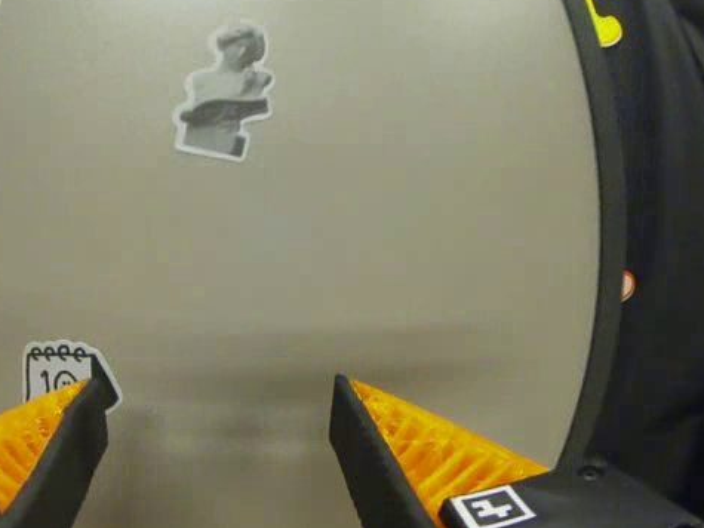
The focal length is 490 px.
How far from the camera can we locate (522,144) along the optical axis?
0.659ft

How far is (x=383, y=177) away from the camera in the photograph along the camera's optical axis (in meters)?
0.187

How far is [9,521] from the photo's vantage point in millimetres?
63

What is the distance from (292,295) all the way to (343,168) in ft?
0.195

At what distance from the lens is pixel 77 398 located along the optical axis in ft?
0.420

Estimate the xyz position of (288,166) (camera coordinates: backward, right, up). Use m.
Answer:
(-0.178, -0.024, 0.042)

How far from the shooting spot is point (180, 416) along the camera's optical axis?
6.91 inches

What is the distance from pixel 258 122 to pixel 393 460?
0.142 meters

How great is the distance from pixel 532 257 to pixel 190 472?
0.180 m

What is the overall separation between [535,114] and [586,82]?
0.148 feet

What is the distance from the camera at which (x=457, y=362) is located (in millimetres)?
199

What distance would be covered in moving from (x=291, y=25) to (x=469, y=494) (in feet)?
0.638

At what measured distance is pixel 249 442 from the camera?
7.19 inches

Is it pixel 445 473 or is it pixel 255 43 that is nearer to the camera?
pixel 445 473

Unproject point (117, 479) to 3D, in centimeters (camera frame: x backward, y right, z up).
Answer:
(-17.2, -9.2, -11.3)

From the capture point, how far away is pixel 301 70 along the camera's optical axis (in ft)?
0.578

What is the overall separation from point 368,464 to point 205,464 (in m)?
0.091

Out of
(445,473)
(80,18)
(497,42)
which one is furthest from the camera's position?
(497,42)

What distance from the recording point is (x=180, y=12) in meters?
0.162

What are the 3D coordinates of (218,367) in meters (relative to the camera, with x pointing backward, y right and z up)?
(-0.177, -0.050, -0.047)

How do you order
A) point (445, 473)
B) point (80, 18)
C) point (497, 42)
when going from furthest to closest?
point (497, 42), point (80, 18), point (445, 473)

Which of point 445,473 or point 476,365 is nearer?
point 445,473

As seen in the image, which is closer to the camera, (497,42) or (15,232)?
(15,232)
